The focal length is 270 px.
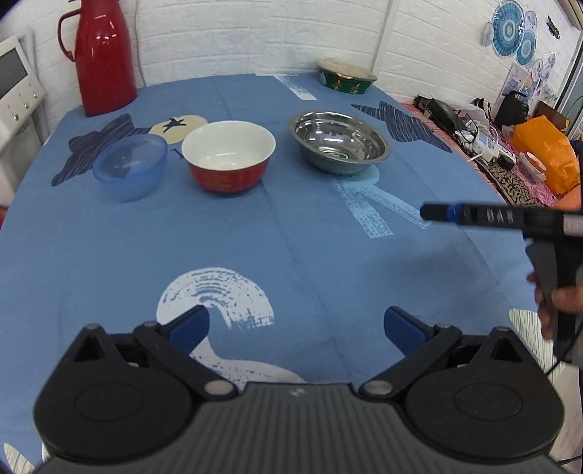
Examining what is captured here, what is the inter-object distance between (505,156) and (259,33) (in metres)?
0.915

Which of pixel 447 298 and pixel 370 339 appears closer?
pixel 370 339

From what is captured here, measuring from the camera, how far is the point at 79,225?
24.9 centimetres

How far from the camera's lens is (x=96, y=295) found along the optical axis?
20.6cm

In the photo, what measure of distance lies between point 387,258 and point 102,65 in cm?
63.9

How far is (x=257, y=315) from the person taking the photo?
0.229 meters

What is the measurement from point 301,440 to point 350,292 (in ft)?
0.723

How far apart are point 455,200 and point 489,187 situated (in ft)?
0.500

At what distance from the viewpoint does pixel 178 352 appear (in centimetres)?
7.3

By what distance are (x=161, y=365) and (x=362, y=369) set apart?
7.35 inches

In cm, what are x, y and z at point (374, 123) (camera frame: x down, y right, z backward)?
(-24.4, 15.2, -50.9)

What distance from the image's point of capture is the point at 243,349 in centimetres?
20.8

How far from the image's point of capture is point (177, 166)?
0.335 meters

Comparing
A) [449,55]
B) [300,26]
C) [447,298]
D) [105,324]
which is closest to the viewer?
[105,324]

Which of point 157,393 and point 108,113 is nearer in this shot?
point 157,393

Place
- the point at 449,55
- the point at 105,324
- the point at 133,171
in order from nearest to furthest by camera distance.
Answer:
the point at 105,324 → the point at 133,171 → the point at 449,55

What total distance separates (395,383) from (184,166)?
0.360 metres

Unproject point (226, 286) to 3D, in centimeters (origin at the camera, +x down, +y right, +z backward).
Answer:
(4.1, -6.9, -24.1)

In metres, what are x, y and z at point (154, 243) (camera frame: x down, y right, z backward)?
(0.001, -0.154, -0.256)

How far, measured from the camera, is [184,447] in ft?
0.124

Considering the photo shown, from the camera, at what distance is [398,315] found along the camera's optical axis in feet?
0.401

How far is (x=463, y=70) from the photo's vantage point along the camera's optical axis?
2.659ft

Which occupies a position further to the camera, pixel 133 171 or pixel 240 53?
pixel 240 53
